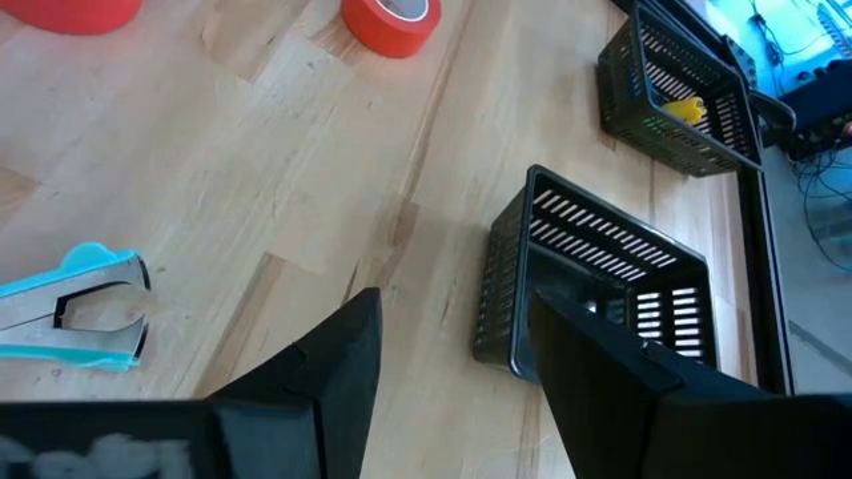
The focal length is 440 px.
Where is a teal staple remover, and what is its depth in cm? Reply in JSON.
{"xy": [96, 268], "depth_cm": 15.2}
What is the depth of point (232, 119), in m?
0.216
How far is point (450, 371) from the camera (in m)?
0.231
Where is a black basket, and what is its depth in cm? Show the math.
Position in the image: (658, 64)
Edges: (603, 52), (759, 164)
Apparent size = √((759 - 603)² + (164 - 52)²) = 192 px
Real size ≈ 17.1 cm
Depth = focal length × real size / apparent size = 440 × 17.1 / 192 = 39.2 cm
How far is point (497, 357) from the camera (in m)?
0.209
